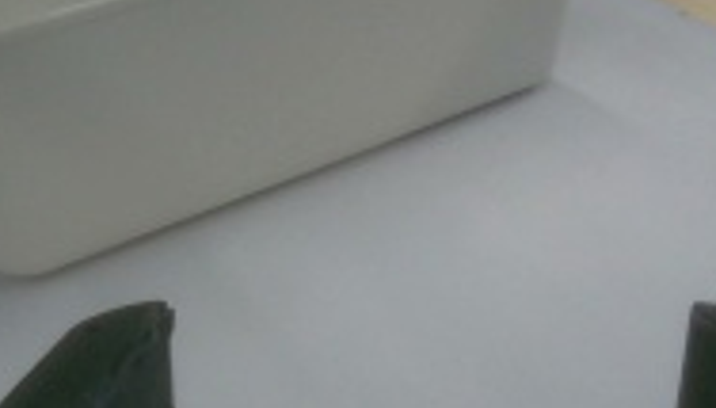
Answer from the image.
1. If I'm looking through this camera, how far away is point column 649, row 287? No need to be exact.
~28 cm
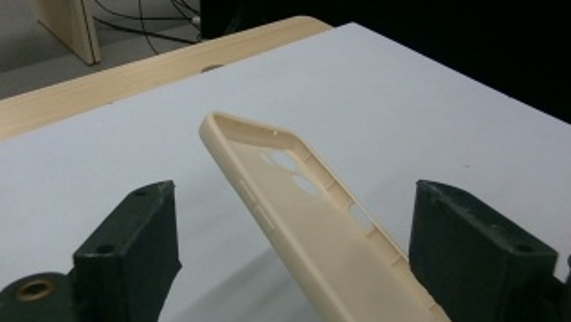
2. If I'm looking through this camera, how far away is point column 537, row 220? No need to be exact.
~36 cm
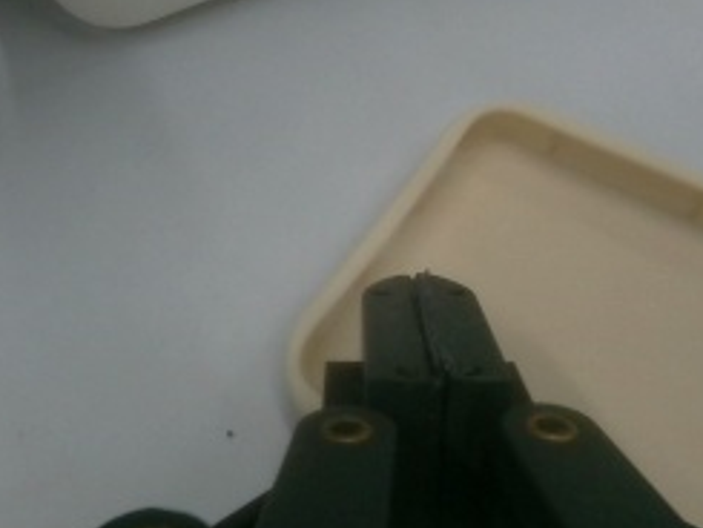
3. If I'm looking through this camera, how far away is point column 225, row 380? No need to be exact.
~12 cm
